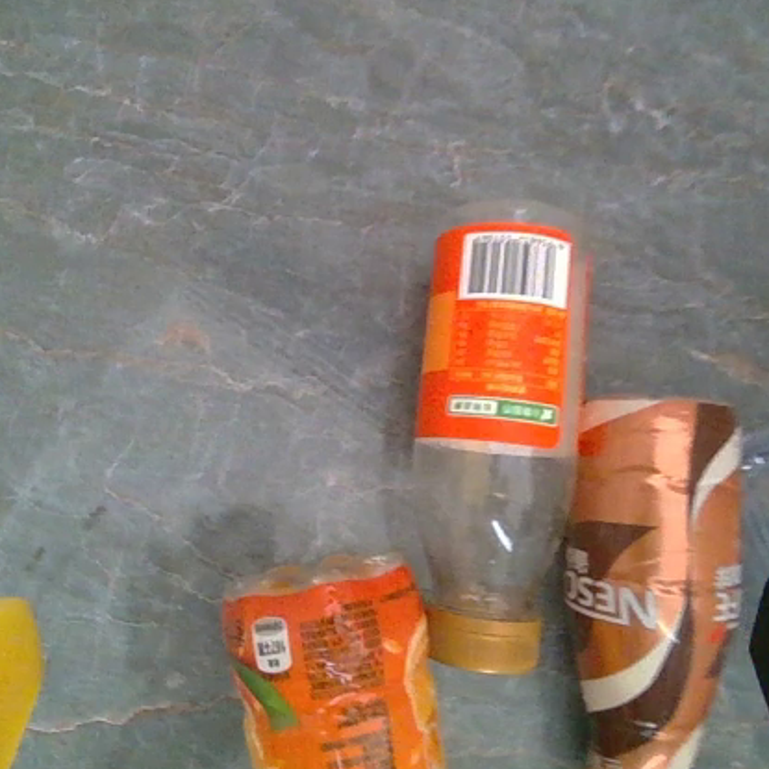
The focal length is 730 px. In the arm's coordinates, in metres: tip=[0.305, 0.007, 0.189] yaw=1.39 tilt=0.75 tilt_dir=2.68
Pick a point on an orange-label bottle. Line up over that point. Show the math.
Orange-label bottle: at (497, 327)
Going straight down, the gripper lands at: (293, 577)
Gap right in the image ≈ 0.066 m
Gap up in the image ≈ 0.078 m
Image right, in the arm's axes = (cos(yaw), sin(yaw)) = (cos(1.39), sin(1.39)) = (0.180, 0.984)
Image up, in the arm's axes = (-sin(yaw), cos(yaw)) = (-0.984, 0.180)
Move = gap right × image right + gap up × image up = 0.066 × (0.180, 0.984) + 0.078 × (-0.984, 0.180) = (-0.065, 0.079) m
Goal = tip + move = (0.305, 0.007) + (-0.065, 0.079) = (0.240, 0.086) m
Distance to move = √((-0.065)² + 0.079²) = 0.102 m
Already lined up (within 0.02 m)? 0.102 ≥ 0.02, so no
